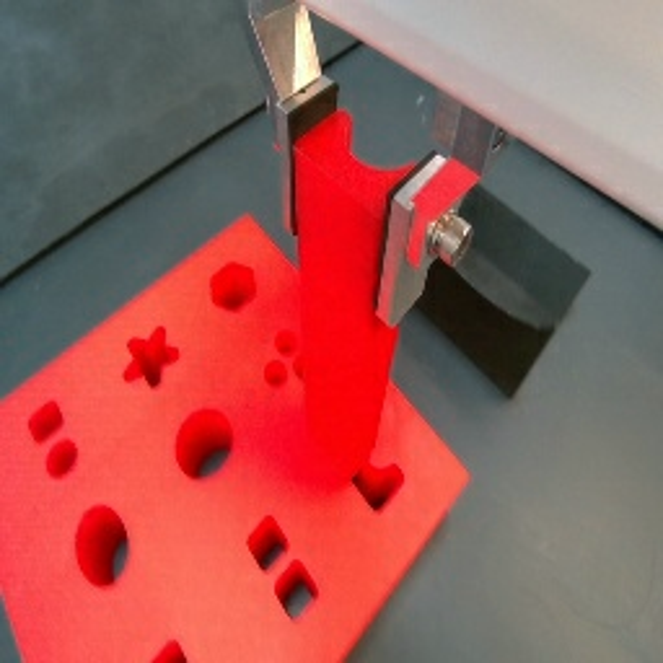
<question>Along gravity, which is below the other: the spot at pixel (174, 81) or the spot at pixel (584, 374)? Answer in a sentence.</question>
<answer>It's the spot at pixel (584, 374).</answer>
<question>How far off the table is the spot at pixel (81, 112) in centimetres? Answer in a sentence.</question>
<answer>It's 5.6 cm up.</answer>
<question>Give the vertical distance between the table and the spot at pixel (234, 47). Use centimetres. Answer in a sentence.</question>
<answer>It's 4.7 cm up.</answer>
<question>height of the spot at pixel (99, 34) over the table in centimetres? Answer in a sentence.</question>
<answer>It's 8.7 cm up.</answer>
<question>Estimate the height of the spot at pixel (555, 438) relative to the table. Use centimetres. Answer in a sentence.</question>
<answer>Its height is 0.0 cm.</answer>
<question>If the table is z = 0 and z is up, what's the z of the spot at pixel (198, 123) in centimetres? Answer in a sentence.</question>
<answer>Its height is 1.8 cm.</answer>
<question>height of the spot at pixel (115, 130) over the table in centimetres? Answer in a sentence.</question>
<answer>Its height is 4.0 cm.</answer>
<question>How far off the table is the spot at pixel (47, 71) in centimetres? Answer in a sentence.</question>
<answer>It's 8.1 cm up.</answer>
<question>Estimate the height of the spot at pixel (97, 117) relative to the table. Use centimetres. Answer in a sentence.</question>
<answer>It's 5.0 cm up.</answer>
